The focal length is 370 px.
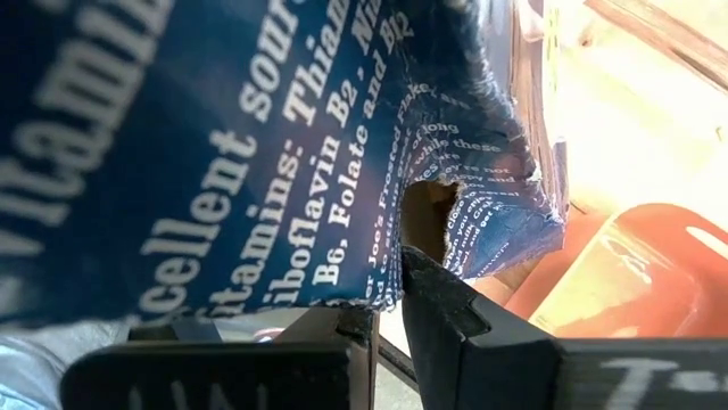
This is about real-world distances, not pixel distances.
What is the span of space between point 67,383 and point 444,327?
5.3 centimetres

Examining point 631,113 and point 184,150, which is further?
point 631,113

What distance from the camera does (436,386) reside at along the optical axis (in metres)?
0.073

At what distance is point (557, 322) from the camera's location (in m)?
0.301

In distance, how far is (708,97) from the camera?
0.274 metres

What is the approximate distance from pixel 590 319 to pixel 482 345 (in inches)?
11.99

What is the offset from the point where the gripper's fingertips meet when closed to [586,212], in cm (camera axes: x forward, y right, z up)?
(18.2, 16.6, 1.4)

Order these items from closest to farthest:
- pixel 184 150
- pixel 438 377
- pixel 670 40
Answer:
pixel 184 150 < pixel 438 377 < pixel 670 40

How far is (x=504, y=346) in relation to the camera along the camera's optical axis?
0.047m

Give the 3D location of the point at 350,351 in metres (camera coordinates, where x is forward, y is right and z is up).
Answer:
(0.037, -0.001, -0.015)

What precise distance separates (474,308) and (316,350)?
0.042 metres

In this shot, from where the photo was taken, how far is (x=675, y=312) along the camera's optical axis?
0.945 ft

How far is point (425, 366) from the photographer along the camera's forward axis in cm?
7.9

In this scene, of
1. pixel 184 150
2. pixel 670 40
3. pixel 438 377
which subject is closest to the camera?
pixel 184 150

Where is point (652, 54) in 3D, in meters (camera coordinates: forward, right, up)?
(0.277, 0.218, 0.115)

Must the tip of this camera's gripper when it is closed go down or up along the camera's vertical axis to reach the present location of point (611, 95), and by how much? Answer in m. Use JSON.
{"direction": "up", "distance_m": 0.105}

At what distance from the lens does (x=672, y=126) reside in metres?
0.278

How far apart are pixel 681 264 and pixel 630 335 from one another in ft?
0.221

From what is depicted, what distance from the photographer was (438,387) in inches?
2.80

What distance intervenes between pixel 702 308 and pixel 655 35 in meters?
0.210

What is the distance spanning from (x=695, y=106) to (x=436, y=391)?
12.97 inches

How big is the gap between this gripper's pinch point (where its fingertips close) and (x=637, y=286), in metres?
0.278

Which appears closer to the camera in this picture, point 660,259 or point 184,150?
point 184,150

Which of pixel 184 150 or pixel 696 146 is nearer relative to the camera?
pixel 184 150

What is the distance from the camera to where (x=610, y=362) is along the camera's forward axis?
3.6cm

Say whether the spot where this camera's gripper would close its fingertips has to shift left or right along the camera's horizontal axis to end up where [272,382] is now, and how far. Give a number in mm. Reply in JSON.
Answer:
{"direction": "left", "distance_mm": 19}

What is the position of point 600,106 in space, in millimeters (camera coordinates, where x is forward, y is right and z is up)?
(285, 183, 78)
